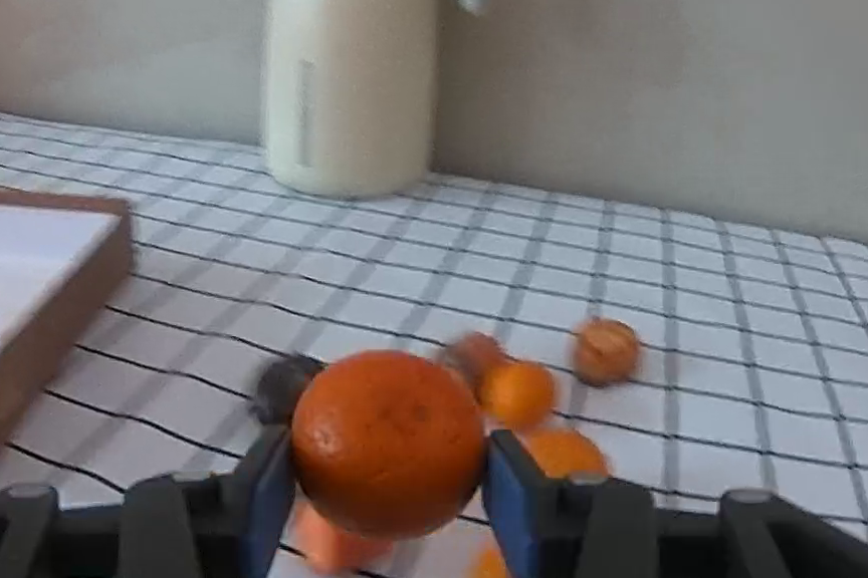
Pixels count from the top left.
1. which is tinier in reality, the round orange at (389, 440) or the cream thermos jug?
The round orange.
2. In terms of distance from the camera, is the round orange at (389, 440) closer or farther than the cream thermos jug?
Closer.
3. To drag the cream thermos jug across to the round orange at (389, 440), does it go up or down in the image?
Down.
